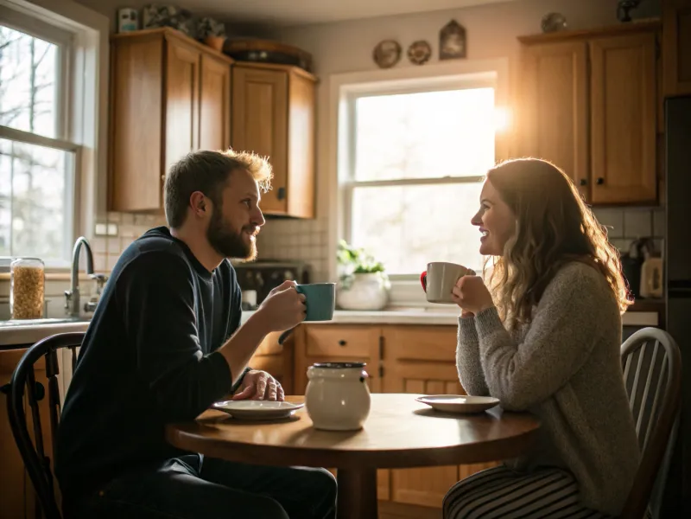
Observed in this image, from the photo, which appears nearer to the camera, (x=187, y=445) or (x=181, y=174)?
(x=187, y=445)

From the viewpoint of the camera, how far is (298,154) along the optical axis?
452 cm

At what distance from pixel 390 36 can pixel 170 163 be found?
5.28 ft

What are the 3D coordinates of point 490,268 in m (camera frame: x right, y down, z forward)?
(0.40, 0.03, 2.14)

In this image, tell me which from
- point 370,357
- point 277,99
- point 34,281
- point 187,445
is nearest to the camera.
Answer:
point 187,445

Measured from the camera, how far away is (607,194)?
3.86 m

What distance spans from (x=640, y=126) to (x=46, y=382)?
2.96m

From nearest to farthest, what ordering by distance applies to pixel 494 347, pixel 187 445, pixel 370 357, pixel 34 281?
pixel 187 445
pixel 494 347
pixel 34 281
pixel 370 357

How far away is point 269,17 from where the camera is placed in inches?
183

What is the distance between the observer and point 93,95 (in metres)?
3.81

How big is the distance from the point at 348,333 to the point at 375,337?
143mm

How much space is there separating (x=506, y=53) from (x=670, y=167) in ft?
4.43

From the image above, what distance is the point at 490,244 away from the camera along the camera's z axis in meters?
1.79

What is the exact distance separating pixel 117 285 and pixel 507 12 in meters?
3.41

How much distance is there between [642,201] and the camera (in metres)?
3.83

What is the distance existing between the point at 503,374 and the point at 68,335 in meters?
0.99

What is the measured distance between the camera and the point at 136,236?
13.3ft

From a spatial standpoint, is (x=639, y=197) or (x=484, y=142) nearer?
(x=639, y=197)

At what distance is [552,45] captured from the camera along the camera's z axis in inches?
157

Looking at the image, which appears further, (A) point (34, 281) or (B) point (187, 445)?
(A) point (34, 281)

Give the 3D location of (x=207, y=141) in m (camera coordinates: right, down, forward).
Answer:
(-0.74, -0.64, 4.15)

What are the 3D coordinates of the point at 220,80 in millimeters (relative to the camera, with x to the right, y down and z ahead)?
(-697, -1001, 4301)

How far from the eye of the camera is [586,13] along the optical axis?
13.7 feet
